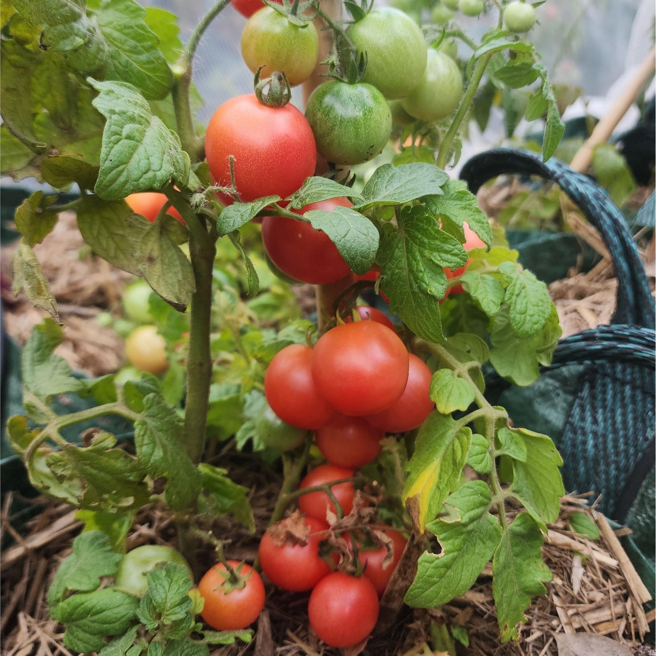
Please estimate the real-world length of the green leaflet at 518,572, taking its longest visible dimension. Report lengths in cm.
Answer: 5.8
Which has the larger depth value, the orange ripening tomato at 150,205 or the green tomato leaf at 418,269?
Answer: orange ripening tomato
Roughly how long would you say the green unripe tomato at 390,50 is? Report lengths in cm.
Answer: 4.3
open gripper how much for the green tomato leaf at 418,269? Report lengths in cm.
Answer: 3.9
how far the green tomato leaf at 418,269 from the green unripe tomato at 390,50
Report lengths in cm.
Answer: 10.6
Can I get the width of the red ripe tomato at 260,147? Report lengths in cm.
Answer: 5.1
